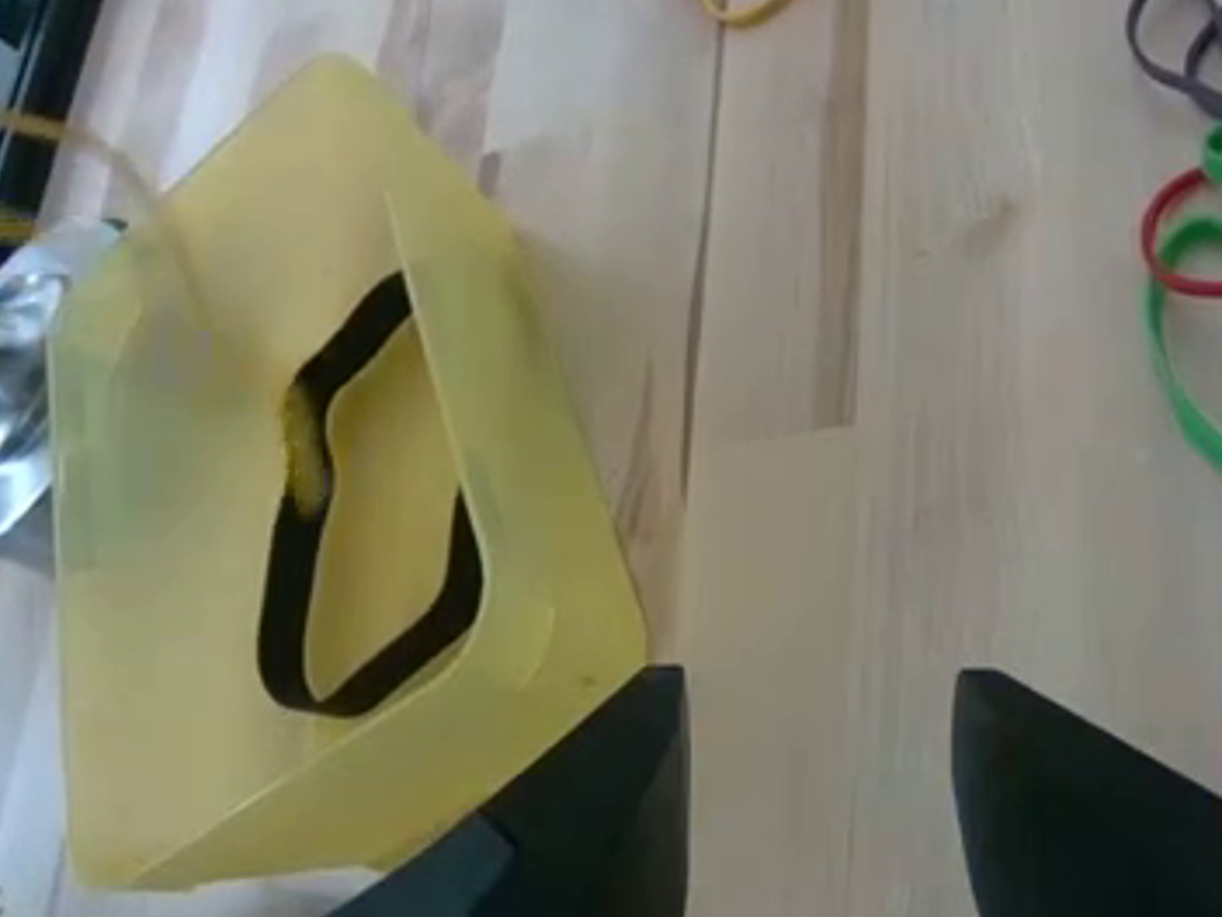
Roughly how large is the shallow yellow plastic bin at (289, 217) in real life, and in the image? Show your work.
Real size: about 20.3 cm
Opposite edges: (315, 64), (365, 861)
Size in the image = sqrt((365 - 315)^2 + (861 - 64)^2) = 799 px
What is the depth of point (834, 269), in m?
0.27
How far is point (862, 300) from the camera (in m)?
0.26
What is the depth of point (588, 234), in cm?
31.6
